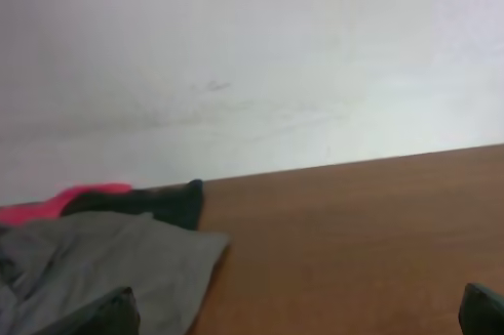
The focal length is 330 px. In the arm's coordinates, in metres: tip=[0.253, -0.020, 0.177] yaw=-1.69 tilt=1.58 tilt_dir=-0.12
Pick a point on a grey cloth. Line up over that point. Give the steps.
Grey cloth: pixel (50, 262)
Where the gripper would land: below the image
Gap right in the image: about -0.274 m
Gap up in the image: about 0.203 m
Image right, in the arm's axes = (cos(yaw), sin(yaw)) = (cos(-1.69), sin(-1.69)) = (-0.119, -0.993)
Image up, in the arm's axes = (-sin(yaw), cos(yaw)) = (0.993, -0.119)
Move = gap right * image right + gap up * image up = -0.274 * (-0.119, -0.993) + 0.203 * (0.993, -0.119) = (0.234, 0.248) m
New position = tip + move = (0.253, -0.020) + (0.234, 0.248) = (0.487, 0.228) m
Distance to move = sqrt(0.234^2 + 0.248^2) = 0.341 m
Lined up before moving (within 0.02 m)? 0.341 >= 0.02, so no
